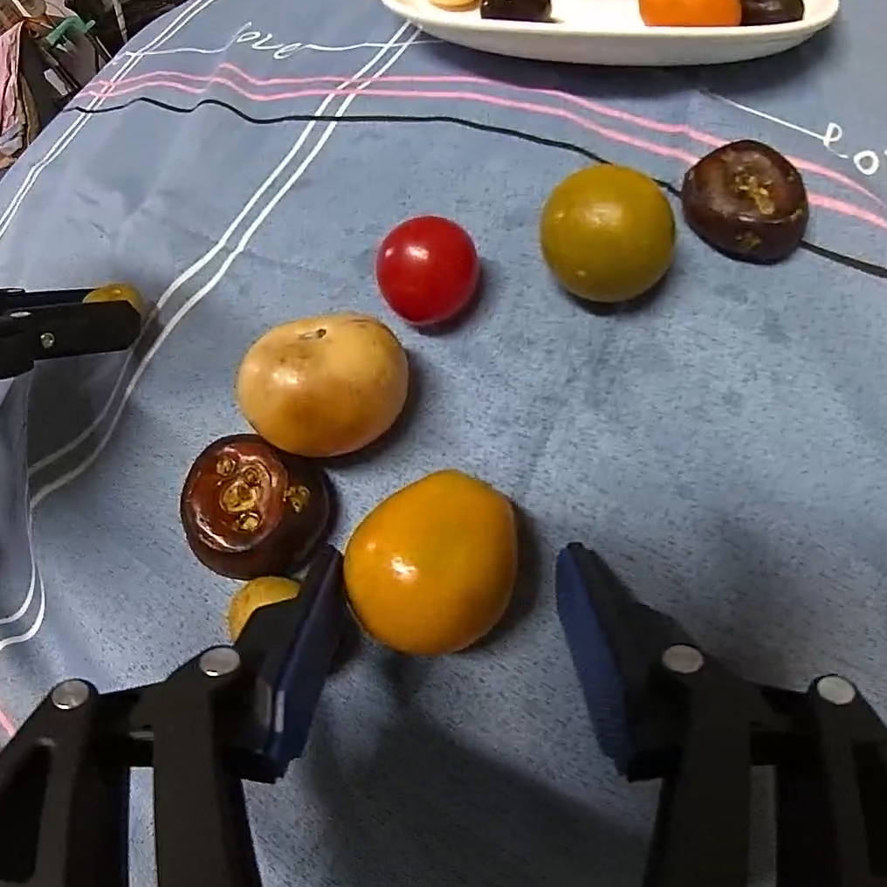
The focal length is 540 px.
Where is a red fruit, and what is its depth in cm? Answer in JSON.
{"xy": [429, 267], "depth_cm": 14.5}
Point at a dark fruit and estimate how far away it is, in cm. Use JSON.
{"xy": [745, 200], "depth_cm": 13.4}
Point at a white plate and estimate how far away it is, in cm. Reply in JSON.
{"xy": [589, 30], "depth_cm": 15.6}
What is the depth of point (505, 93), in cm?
20.1
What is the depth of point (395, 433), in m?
0.15
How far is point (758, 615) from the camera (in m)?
0.11
